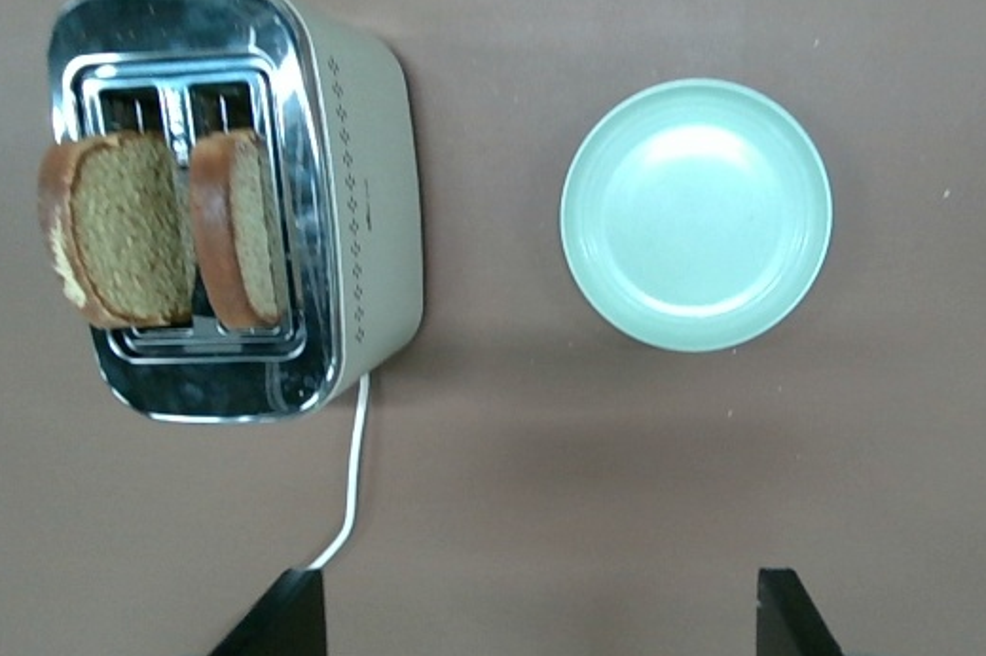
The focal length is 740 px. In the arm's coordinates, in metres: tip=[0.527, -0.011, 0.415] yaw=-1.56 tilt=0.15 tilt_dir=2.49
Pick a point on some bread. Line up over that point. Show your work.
Bread: pixel (129, 220)
Spot straight below the gripper: (627, 274)
Error right in the image: about -0.262 m
Error up in the image: about 0.063 m
Image right, in the arm's axes = (cos(yaw), sin(yaw)) = (cos(-1.56), sin(-1.56)) = (0.011, -1.000)
Image up, in the arm's axes = (-sin(yaw), cos(yaw)) = (1.000, 0.011)
Move = error right * image right + error up * image up = -0.262 * (0.011, -1.000) + 0.063 * (1.000, 0.011) = (0.060, 0.263) m
New position = tip + move = (0.527, -0.011) + (0.060, 0.263) = (0.587, 0.252) m
Length of the move = sqrt(0.060^2 + 0.263^2) = 0.270 m
Lined up to begin with (within 0.02 m)? 0.270 >= 0.02, so no
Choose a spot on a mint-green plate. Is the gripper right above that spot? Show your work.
Mint-green plate: pixel (693, 213)
Spot straight below the gripper: (627, 274)
Error right in the image: about 0.051 m
Error up in the image: about 0.046 m
Image right, in the arm's axes = (cos(yaw), sin(yaw)) = (cos(-1.56), sin(-1.56)) = (0.011, -1.000)
Image up, in the arm's axes = (-sin(yaw), cos(yaw)) = (1.000, 0.011)
Move = error right * image right + error up * image up = 0.051 * (0.011, -1.000) + 0.046 * (1.000, 0.011) = (0.047, -0.050) m
New position = tip + move = (0.527, -0.011) + (0.047, -0.050) = (0.574, -0.061) m
Length of the move = sqrt(0.047^2 + (-0.050)^2) = 0.069 m
Lined up (within 0.02 m)? 0.069 >= 0.02, so no
